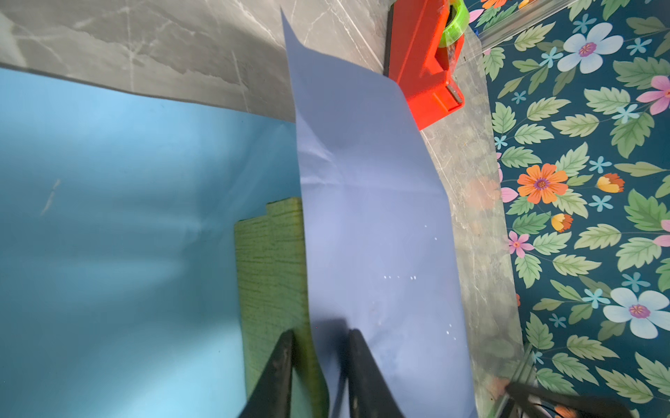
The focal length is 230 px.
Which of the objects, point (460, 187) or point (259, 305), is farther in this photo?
point (460, 187)

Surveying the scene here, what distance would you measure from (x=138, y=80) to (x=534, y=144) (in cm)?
76.1

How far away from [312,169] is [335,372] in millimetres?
70

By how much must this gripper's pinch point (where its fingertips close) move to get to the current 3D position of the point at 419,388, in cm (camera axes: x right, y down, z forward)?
(5.1, 3.3, 2.4)

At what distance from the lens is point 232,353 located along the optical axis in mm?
135

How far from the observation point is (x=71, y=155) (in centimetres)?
10.1

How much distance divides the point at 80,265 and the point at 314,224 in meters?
0.10

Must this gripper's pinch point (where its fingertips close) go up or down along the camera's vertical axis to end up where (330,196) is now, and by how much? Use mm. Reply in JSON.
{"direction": "up", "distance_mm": 56}

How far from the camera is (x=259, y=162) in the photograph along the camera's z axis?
0.521 feet

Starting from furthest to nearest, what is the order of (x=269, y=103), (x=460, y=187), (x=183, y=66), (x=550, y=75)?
(x=550, y=75)
(x=460, y=187)
(x=269, y=103)
(x=183, y=66)

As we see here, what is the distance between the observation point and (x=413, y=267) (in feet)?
0.41

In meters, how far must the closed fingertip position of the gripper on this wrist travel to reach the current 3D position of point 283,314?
0.02

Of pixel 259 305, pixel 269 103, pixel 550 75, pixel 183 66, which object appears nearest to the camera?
pixel 259 305

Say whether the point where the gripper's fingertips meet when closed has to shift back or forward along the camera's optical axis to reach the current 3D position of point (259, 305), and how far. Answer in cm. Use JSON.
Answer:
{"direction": "forward", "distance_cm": 2.0}

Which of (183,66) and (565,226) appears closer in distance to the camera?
(183,66)

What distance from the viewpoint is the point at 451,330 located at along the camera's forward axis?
0.473 ft

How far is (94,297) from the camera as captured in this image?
0.10 m

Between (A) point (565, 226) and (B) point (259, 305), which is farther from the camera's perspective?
(A) point (565, 226)

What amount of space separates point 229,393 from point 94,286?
0.282ft

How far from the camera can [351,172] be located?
105 millimetres

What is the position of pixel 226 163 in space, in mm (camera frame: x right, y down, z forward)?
(-58, -27, 144)

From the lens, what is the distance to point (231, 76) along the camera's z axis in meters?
0.15

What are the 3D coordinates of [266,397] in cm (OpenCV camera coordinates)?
(-1.4, 4.6, 6.2)

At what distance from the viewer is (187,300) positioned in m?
0.12

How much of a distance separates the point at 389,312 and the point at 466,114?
484mm

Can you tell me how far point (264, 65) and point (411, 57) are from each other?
0.17m

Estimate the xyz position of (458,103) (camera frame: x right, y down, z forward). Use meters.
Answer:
(0.141, -0.104, 0.239)
